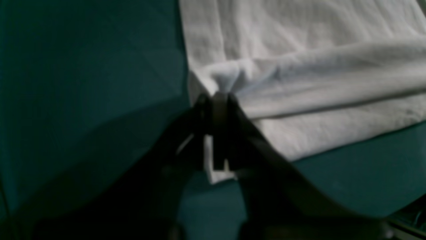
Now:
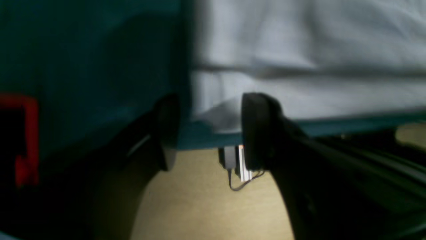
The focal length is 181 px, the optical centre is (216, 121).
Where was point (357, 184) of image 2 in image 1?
on the gripper
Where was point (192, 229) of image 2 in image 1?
out of view
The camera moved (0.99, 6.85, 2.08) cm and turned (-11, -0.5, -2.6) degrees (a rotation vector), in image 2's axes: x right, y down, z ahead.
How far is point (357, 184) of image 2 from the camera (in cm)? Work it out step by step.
In image 1: it moves with the camera, so can't triangulate
Estimated depth ≈ 5.0 cm
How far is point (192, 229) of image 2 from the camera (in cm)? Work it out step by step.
In image 1: out of view, so can't triangulate
Estimated depth ≈ 104.1 cm
